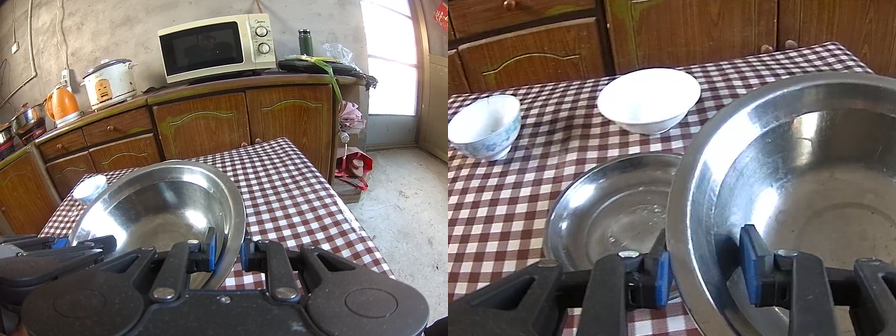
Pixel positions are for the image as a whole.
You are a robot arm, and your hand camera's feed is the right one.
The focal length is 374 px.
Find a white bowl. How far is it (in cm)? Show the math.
Position in the image: (649, 101)
Edge pixels: (597, 105), (698, 98)
Size in the image = sqrt((698 - 597)^2 + (105 - 98)^2) = 101 px
Real size ≈ 14.8 cm
Distance from the camera = focal length * real size / size in the image = 374 * 14.8 / 101 = 54.8 cm
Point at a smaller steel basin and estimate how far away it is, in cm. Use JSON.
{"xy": [612, 211], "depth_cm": 42.0}
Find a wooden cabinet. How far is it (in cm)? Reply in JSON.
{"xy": [691, 12], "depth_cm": 75.8}
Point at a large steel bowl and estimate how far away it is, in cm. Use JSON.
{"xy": [852, 192], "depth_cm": 18.4}
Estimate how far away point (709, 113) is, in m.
0.583
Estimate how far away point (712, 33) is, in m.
0.790
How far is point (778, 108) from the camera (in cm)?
18.1
